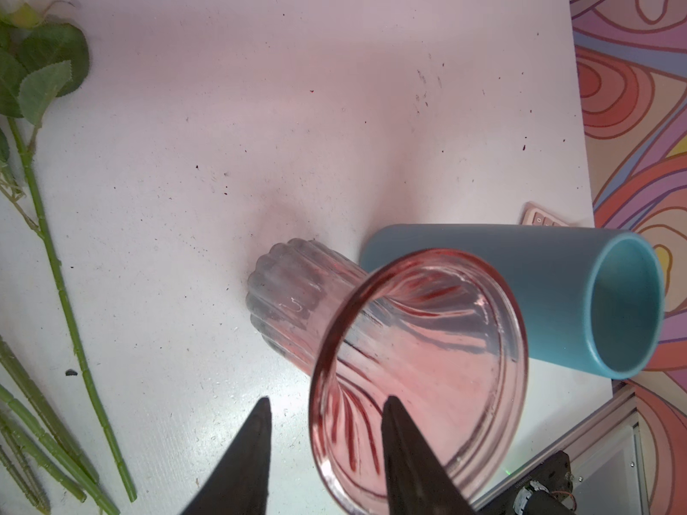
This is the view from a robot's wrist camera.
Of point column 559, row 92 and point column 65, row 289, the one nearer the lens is point column 65, row 289.
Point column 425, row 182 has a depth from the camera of 14 inches.
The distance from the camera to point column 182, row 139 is 10 inches.
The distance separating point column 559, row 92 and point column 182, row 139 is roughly 21 inches.
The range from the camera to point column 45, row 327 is 9 inches.
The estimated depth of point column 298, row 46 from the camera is 12 inches.
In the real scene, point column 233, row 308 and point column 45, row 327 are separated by 6 inches, point to point.
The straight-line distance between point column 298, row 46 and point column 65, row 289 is 12 inches.
